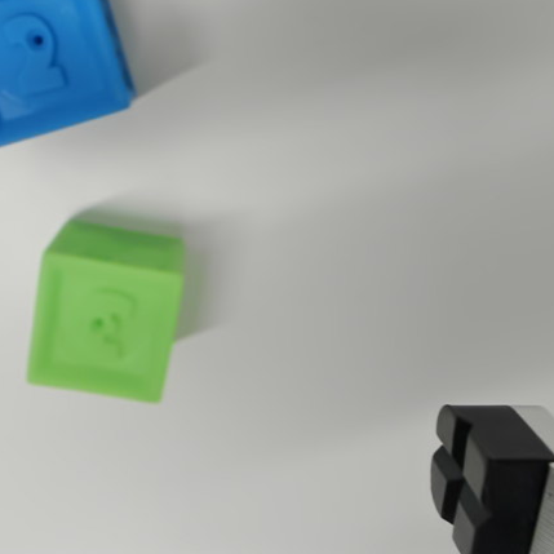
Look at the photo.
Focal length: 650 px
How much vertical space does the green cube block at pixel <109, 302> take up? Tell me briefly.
Its top is 5.3 cm up.
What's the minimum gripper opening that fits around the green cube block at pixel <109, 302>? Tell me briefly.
The green cube block at pixel <109, 302>: about 5.3 cm.
